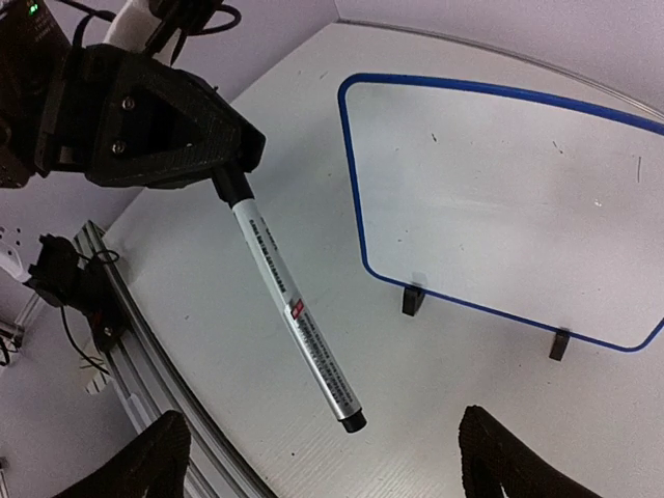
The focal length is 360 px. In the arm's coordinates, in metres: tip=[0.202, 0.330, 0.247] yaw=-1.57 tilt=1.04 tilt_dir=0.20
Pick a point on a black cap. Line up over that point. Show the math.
Black cap: pixel (351, 425)
Spot straight below the gripper: (412, 436)
Offset right in the picture ≈ -0.004 m
Offset up in the picture ≈ 0.003 m
Picture right, in the arm's axes = (cos(yaw), sin(yaw)) = (cos(-1.57), sin(-1.57)) = (0.001, -1.000)
Picture up, in the arm's axes = (-sin(yaw), cos(yaw)) = (1.000, 0.001)
Move = offset right * picture right + offset up * picture up = -0.004 * (0.001, -1.000) + 0.003 * (1.000, 0.001) = (0.003, 0.004) m
Goal = tip + move = (0.202, 0.330) + (0.003, 0.004) = (0.205, 0.334) m
Distance to move = sqrt(0.003^2 + 0.004^2) = 0.005 m
Lined up already (within 0.02 m)? 0.005 < 0.02, so yes
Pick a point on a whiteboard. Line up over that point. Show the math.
Whiteboard: pixel (508, 201)
Spot straight below the gripper: (412, 436)
Offset right in the picture ≈ 0.101 m
Offset up in the picture ≈ 0.142 m
Picture right, in the arm's axes = (cos(yaw), sin(yaw)) = (cos(-1.57), sin(-1.57)) = (0.001, -1.000)
Picture up, in the arm's axes = (-sin(yaw), cos(yaw)) = (1.000, 0.001)
Move = offset right * picture right + offset up * picture up = 0.101 * (0.001, -1.000) + 0.142 * (1.000, 0.001) = (0.142, -0.101) m
Goal = tip + move = (0.202, 0.330) + (0.142, -0.101) = (0.344, 0.229) m
Distance to move = sqrt(0.142^2 + (-0.101)^2) = 0.174 m
Lined up already (within 0.02 m)? 0.174 >= 0.02, so no
